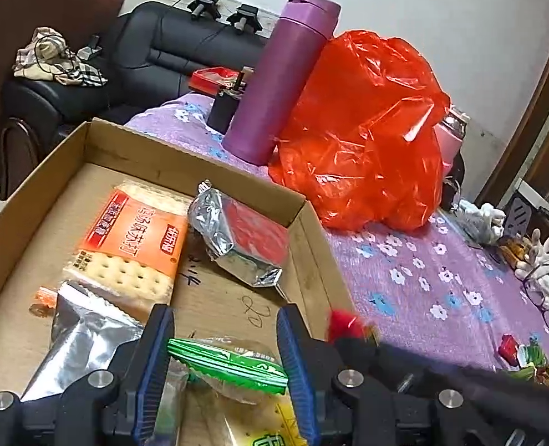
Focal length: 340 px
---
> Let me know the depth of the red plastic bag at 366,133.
~36.2cm
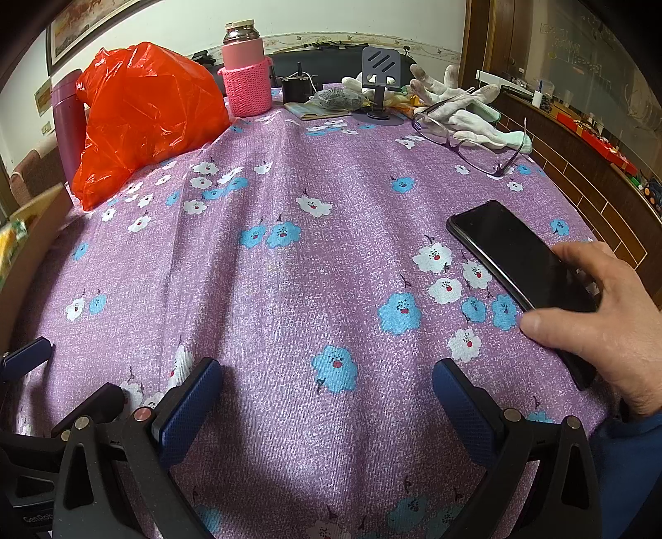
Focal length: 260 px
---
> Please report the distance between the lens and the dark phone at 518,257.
~14.5cm
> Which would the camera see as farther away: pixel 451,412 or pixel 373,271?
pixel 373,271
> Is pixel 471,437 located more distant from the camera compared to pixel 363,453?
no
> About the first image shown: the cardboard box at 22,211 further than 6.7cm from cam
yes
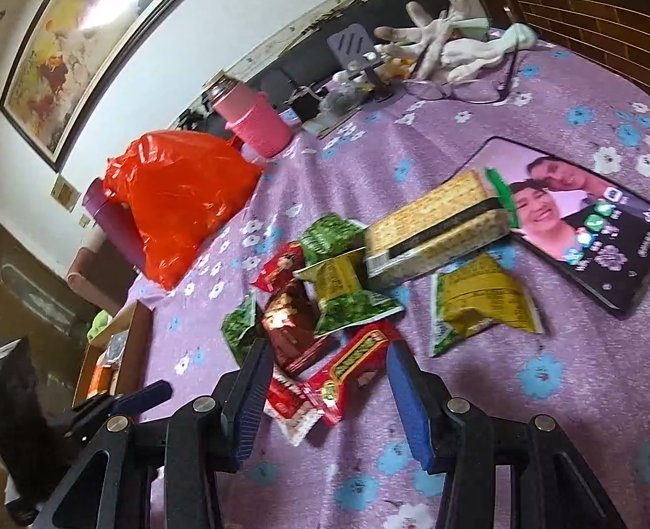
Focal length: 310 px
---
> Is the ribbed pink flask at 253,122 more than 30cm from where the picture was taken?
yes
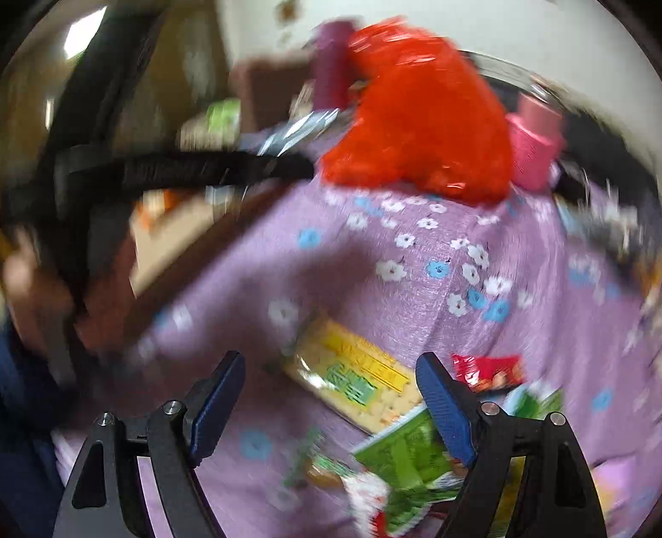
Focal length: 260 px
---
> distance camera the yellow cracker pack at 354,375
~15.6cm
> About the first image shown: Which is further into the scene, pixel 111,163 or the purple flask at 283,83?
the purple flask at 283,83
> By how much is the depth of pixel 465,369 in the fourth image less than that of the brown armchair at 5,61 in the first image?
66.9cm
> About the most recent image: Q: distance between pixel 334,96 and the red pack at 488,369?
~39.7cm
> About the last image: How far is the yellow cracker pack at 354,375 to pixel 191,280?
~17.9cm
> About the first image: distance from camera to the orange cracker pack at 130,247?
~17.5cm
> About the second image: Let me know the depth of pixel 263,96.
~33.3cm
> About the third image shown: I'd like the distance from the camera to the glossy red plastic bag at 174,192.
~40.9cm
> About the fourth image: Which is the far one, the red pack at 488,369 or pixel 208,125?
pixel 208,125
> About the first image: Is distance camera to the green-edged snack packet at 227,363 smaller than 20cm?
yes
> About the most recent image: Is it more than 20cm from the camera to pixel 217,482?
no
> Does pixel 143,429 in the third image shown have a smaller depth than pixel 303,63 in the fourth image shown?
yes
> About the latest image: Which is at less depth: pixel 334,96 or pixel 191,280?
pixel 191,280
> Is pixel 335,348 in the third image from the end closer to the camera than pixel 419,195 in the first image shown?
yes
